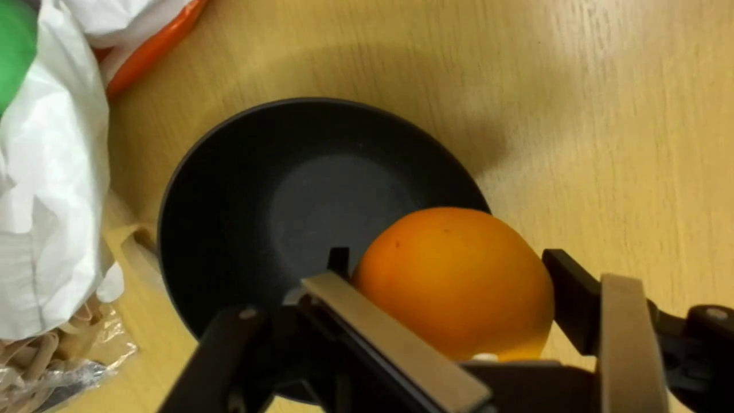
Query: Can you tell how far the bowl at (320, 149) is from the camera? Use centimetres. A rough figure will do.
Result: It's about 25 centimetres away.
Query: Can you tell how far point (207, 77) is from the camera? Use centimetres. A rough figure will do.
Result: It's about 25 centimetres away.
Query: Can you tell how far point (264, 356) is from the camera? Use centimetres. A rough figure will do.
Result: It's about 11 centimetres away.
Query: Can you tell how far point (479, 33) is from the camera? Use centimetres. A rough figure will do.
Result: It's about 23 centimetres away.
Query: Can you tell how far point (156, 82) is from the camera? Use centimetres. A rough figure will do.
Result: It's about 25 centimetres away.
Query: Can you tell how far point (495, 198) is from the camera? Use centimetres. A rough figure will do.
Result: It's about 26 centimetres away.
